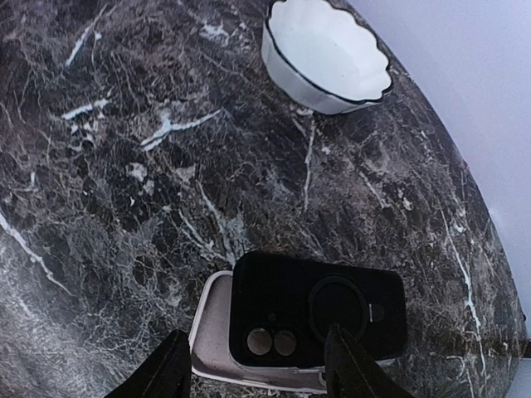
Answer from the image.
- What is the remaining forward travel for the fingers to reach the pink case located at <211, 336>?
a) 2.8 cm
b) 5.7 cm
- b)
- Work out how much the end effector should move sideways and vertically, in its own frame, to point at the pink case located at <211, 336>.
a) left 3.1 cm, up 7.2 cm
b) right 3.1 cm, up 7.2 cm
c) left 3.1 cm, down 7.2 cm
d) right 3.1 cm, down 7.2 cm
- c)
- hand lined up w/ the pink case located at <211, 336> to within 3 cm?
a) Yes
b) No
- b)
